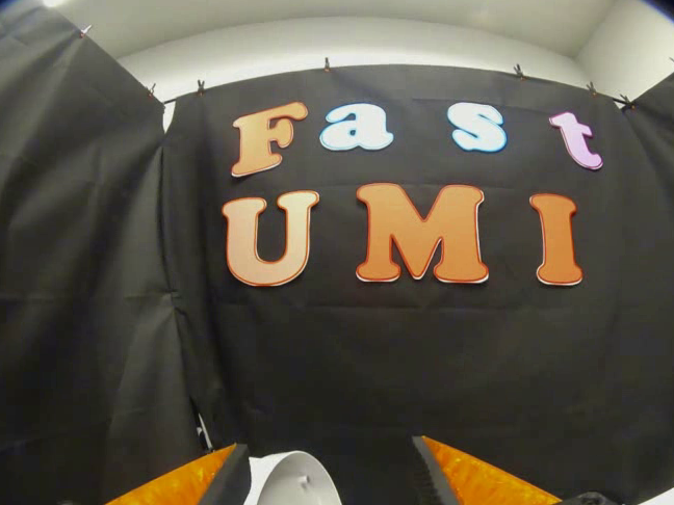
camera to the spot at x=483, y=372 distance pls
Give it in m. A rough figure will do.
Maybe 0.80m.
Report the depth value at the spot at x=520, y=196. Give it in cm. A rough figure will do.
The camera is 92cm from the spot at x=520, y=196.
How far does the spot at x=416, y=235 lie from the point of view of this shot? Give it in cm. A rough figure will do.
About 94cm.
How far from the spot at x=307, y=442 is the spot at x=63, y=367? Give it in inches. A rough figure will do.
Around 30in.
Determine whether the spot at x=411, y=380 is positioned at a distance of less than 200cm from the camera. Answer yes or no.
yes
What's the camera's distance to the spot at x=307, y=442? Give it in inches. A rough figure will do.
33in or so.
